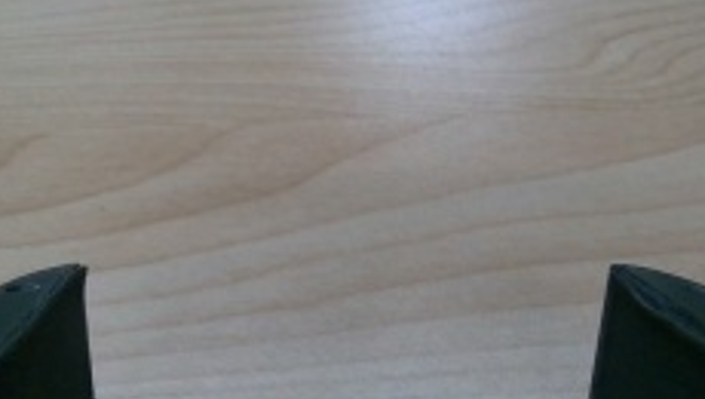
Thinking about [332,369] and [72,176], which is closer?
[332,369]

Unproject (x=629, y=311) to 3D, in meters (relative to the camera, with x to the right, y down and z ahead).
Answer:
(0.035, 0.015, 0.088)

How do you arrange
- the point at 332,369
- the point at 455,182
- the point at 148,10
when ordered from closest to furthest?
the point at 332,369, the point at 455,182, the point at 148,10

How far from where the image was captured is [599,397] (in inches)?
3.74

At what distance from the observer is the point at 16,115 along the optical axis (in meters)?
0.181

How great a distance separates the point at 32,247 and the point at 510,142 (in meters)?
0.119

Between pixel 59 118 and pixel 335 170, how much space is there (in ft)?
0.259

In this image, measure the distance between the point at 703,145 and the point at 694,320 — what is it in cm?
9.9

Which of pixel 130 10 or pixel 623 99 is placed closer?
pixel 623 99

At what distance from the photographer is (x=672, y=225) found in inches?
5.99

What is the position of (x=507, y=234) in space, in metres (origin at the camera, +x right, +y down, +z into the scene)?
(0.034, 0.008, 0.152)

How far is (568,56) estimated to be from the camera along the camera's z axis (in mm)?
185

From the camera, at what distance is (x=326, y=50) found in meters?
0.190

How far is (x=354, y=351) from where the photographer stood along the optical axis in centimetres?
13.6

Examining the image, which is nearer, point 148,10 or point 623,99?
point 623,99

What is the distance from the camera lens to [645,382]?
85mm

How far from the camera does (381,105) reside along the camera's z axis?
0.177 meters

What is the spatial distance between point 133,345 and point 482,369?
7.3 cm

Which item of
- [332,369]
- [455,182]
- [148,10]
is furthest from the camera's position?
[148,10]

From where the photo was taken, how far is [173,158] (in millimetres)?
169

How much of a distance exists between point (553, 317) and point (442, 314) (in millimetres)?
22

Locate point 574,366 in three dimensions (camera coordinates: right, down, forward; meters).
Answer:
(0.043, 0.033, 0.133)

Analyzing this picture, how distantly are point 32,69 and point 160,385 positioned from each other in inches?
4.40
